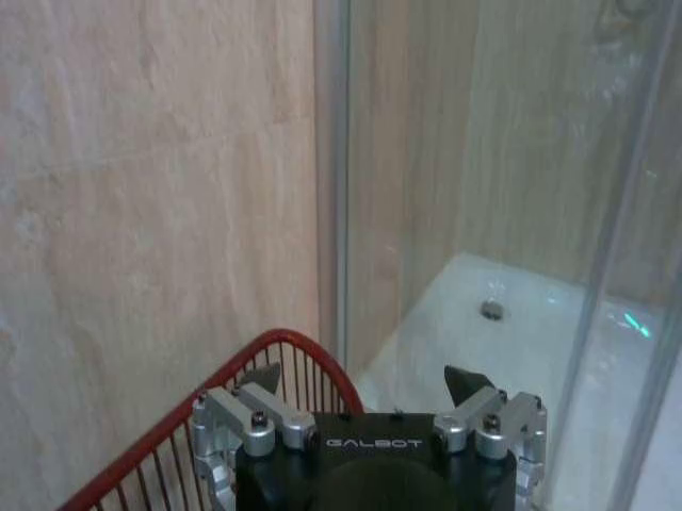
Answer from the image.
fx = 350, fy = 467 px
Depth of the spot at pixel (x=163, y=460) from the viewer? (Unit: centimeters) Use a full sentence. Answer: From the lens, the spot at pixel (x=163, y=460) is about 39.8 cm away.
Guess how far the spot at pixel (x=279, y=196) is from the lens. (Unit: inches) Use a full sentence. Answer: The range from the camera to the spot at pixel (x=279, y=196) is 19.1 in.
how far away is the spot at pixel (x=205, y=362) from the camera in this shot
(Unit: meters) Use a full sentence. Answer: The distance between the lens and the spot at pixel (x=205, y=362) is 0.435 m.
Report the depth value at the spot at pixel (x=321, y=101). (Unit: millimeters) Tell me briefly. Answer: The depth of the spot at pixel (x=321, y=101) is 511 mm.
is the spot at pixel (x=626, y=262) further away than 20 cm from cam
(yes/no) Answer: yes
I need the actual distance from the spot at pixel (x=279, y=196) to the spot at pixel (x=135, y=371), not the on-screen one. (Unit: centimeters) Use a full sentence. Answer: The 3D distance between the spot at pixel (x=279, y=196) and the spot at pixel (x=135, y=371) comes to 23.4 cm.
